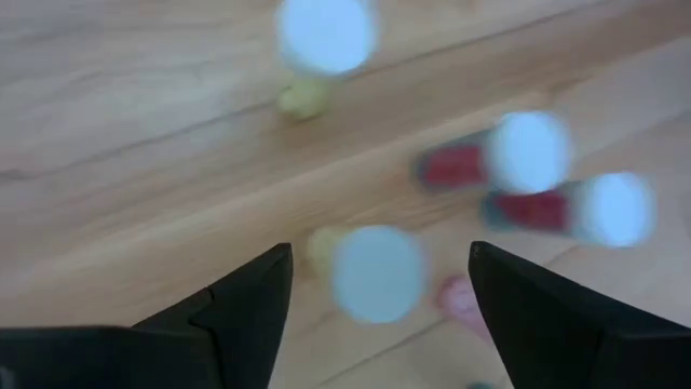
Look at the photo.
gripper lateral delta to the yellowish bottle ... 0.3 cm left
